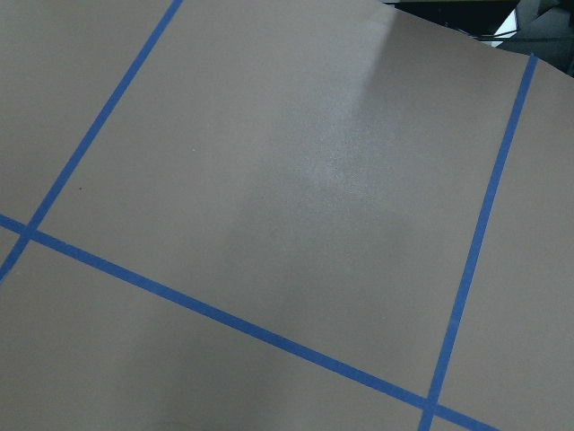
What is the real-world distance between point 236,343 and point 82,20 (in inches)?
15.34

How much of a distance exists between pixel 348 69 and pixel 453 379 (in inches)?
13.31

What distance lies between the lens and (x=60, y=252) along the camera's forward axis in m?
0.389

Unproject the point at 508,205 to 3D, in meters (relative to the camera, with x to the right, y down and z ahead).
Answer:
(0.232, -0.009, 0.435)

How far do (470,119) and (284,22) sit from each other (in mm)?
238

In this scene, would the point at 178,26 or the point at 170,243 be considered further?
the point at 178,26

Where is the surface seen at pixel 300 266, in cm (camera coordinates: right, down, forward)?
(1.3, 5.1, 40.2)

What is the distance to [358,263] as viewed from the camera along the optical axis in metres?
0.406

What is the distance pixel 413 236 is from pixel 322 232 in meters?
0.092

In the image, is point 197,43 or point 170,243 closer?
point 170,243

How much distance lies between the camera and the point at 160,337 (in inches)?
14.76

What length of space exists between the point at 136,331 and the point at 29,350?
0.093m

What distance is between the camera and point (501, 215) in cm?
43.2

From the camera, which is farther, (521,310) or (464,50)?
(464,50)

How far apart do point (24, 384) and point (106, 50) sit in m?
0.341

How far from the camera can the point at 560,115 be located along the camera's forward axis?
470mm

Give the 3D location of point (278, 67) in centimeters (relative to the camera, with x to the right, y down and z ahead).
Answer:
(-1.0, -16.3, 46.2)

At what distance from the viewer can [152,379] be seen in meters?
0.365

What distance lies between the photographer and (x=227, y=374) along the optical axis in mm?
370

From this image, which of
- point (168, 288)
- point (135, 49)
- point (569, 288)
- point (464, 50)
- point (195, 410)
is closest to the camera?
point (195, 410)

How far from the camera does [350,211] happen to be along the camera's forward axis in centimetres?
42.1

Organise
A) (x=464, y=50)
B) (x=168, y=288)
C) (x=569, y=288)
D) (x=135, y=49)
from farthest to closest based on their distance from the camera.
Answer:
(x=464, y=50) > (x=135, y=49) > (x=569, y=288) > (x=168, y=288)

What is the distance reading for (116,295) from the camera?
1.253 feet
